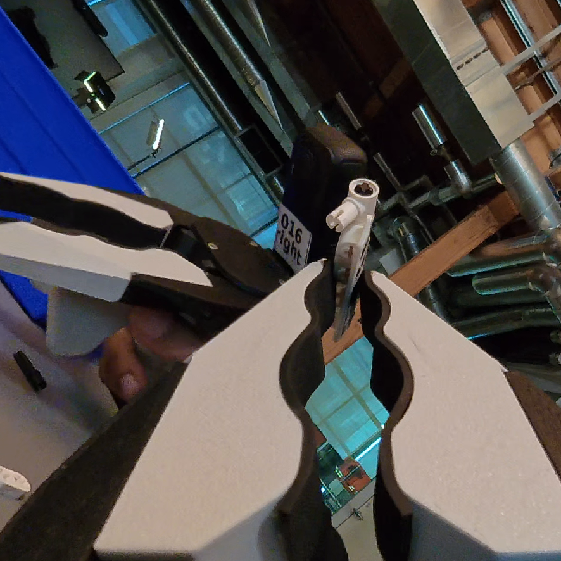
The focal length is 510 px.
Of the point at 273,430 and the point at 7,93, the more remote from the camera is the point at 7,93.
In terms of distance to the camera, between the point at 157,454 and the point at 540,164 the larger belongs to the point at 540,164.
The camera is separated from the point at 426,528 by 64 mm.
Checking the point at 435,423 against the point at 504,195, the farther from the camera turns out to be the point at 504,195.
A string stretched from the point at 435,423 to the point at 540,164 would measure 3719 mm.
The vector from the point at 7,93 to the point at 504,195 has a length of 3290 mm.
